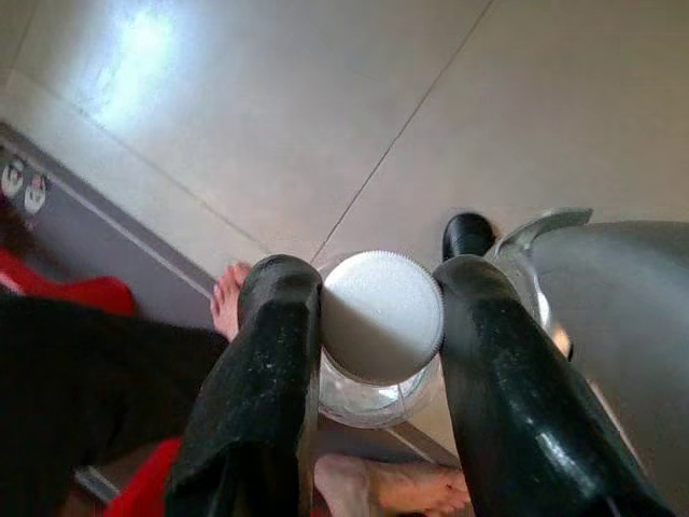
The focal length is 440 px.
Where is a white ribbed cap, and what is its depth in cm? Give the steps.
Pixel: (381, 318)
Edge pixels: (382, 251), (382, 385)
Size in pixels = 385 − 251 = 134 px
Actual size ≈ 2.8 cm
Distance from the camera = focal length × actual size / size in pixels = 440 × 2.8 / 134 = 9.2 cm
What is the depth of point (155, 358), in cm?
39.6
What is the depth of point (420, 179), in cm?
61.5
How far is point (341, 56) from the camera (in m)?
0.618
